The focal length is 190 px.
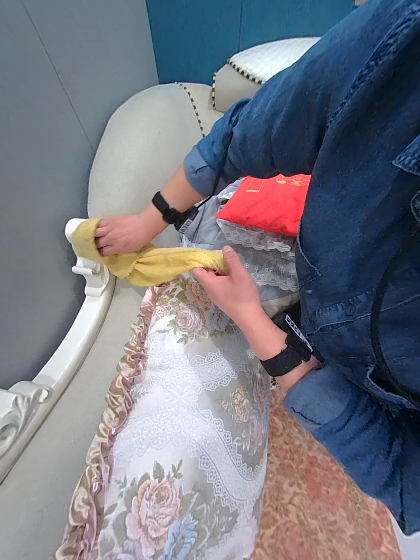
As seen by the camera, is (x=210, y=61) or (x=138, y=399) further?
(x=210, y=61)

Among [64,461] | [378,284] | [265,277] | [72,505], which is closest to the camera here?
[378,284]

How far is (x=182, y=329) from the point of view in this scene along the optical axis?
1.313 feet

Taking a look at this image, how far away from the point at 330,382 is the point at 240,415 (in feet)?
0.828

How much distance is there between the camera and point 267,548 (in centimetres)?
47.7

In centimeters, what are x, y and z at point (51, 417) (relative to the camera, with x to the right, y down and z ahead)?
(-31.0, 26.8, 37.2)

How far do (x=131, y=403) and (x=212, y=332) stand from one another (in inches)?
7.77

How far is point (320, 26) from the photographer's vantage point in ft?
2.000

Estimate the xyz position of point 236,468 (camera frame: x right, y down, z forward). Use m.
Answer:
(0.050, 0.357, 0.360)

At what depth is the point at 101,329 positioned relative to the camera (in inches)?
19.28

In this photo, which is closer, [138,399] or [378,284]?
[378,284]

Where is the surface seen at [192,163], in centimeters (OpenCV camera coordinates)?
(-3.2, -21.5, 35.4)

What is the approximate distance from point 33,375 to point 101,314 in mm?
169

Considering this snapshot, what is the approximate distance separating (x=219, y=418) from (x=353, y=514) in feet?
1.774

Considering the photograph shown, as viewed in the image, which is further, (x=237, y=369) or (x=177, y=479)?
(x=237, y=369)

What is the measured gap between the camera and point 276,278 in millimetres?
590

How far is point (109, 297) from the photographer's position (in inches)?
20.00

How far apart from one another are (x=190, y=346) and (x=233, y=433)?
0.611ft

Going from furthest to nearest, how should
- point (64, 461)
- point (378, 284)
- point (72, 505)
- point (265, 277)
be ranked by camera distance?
1. point (265, 277)
2. point (64, 461)
3. point (72, 505)
4. point (378, 284)

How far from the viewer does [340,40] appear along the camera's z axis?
163 mm

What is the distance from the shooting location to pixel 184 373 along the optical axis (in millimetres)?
370

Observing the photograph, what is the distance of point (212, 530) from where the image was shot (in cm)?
31.8

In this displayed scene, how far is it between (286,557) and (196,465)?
45.1cm
